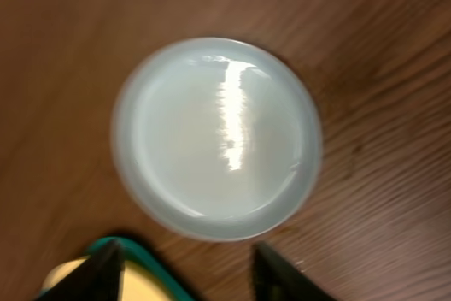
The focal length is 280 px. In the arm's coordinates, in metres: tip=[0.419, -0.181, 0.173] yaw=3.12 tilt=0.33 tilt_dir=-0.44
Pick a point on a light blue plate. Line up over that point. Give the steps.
Light blue plate: at (215, 136)
Going straight down, the gripper lands at: (244, 138)
Gap right in the picture ≈ -0.027 m
Gap up in the picture ≈ -0.001 m
Picture right, in the arm's axes = (cos(yaw), sin(yaw)) = (cos(3.12), sin(3.12)) = (-1.000, 0.022)
Picture up, in the arm's axes = (-sin(yaw), cos(yaw)) = (-0.022, -1.000)
Move = gap right × picture right + gap up × picture up = -0.027 × (-1.000, 0.022) + (-0.001) × (-0.022, -1.000) = (0.027, 0.000) m
Goal = tip + move = (0.419, -0.181) + (0.027, 0.000) = (0.446, -0.181) m
Length of the move = √(0.027² + 0.000²) = 0.027 m
Already lined up (within 0.02 m)? 0.027 ≥ 0.02, so no
